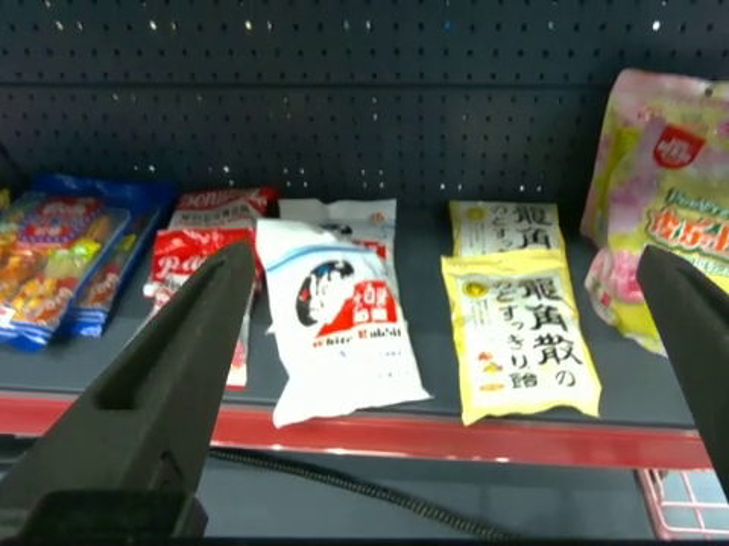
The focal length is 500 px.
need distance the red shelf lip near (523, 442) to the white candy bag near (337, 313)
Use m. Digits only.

0.17

